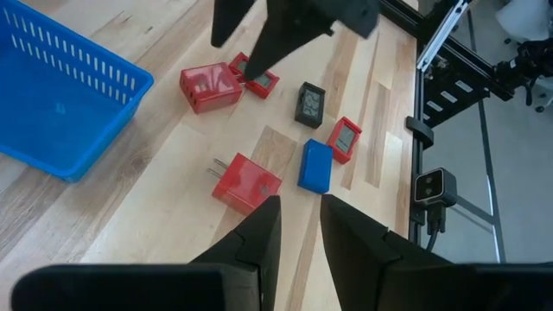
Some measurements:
Query: To tow the red clock at (x=346, y=132) over to the red block at (x=210, y=86), which way should the robot drag it, right or left?
A. right B. left
Result: B.
Query: Which direction, right or left, in the camera's frame, would you tell someone to slide the red block at (x=210, y=86) so it sits level with the gripper side to side?
A. left B. right
Result: B.
